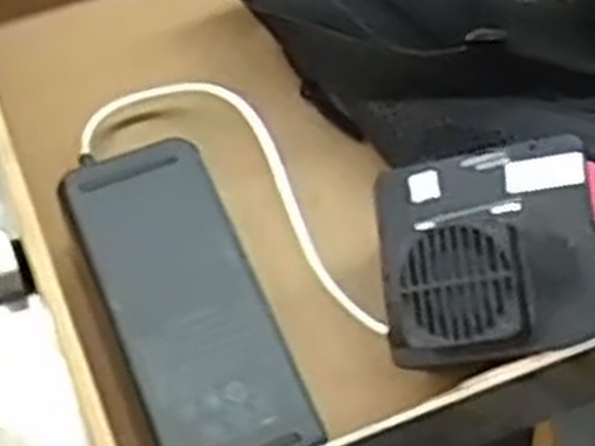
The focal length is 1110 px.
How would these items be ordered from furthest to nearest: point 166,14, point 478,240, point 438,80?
point 166,14, point 438,80, point 478,240

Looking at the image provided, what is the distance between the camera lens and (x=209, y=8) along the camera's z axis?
1.567 feet

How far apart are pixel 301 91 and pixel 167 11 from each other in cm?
7.1

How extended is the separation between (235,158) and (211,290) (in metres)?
0.09

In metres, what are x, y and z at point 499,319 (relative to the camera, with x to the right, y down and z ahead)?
(0.065, 0.031, 0.361)

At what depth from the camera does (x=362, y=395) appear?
1.347 ft

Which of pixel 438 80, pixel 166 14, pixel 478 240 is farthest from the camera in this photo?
pixel 166 14

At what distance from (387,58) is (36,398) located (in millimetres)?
184

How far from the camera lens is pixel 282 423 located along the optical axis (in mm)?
352

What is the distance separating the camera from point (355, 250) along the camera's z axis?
1.462 ft

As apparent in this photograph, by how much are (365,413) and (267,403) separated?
6.7cm

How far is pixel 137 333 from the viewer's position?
1.195 ft

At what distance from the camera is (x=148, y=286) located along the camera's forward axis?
373 millimetres

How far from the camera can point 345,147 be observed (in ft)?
1.52

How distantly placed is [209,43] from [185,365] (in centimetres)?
17.0

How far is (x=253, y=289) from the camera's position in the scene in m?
0.38

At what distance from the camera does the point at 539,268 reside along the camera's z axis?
38.2 cm

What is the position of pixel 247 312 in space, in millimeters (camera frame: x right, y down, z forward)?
(-17, 30, 371)

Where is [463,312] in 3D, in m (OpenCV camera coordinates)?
(0.054, 0.029, 0.369)

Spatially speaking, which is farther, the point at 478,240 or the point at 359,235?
the point at 359,235

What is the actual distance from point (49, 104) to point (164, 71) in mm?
52

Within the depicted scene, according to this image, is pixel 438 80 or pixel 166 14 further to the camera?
pixel 166 14
